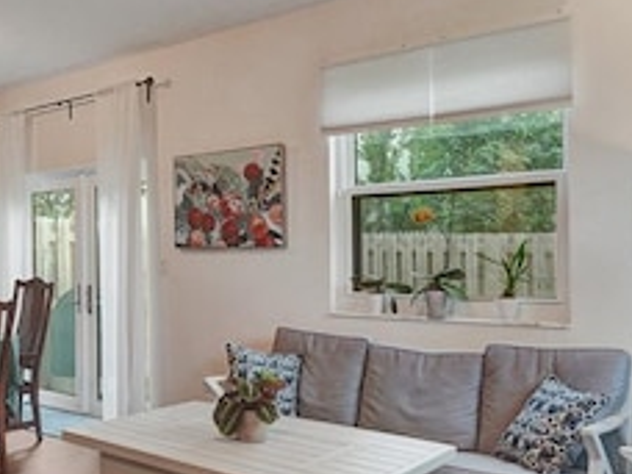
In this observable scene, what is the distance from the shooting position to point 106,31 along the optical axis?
14.9 ft

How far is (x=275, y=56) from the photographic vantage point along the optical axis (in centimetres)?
438

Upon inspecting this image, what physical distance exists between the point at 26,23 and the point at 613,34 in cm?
314

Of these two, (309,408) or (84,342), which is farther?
(84,342)

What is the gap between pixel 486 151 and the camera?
3.76 m

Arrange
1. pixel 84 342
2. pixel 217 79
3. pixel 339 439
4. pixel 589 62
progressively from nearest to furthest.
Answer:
pixel 339 439 → pixel 589 62 → pixel 217 79 → pixel 84 342

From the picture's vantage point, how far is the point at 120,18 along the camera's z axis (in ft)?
14.1

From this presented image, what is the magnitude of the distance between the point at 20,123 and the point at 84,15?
2.00 meters

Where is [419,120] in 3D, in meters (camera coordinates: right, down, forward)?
(0.50, -0.58, 3.84)

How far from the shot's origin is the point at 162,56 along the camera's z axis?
194 inches

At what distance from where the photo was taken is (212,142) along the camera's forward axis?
467 centimetres

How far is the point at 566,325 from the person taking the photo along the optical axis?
3.46m

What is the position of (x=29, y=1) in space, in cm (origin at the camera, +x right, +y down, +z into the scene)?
(-156, -127, 396)

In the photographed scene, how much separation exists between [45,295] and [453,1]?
2894mm

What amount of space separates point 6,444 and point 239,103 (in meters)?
2.56

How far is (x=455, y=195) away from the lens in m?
3.85

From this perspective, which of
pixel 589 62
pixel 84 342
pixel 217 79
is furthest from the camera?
pixel 84 342

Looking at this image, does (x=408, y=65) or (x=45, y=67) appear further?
(x=45, y=67)

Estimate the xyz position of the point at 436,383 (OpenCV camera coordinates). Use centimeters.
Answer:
(52, 66, 346)

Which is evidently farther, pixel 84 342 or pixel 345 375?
pixel 84 342

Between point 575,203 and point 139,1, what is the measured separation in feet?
8.02

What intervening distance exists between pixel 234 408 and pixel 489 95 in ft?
6.43

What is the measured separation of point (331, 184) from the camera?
4.16 m
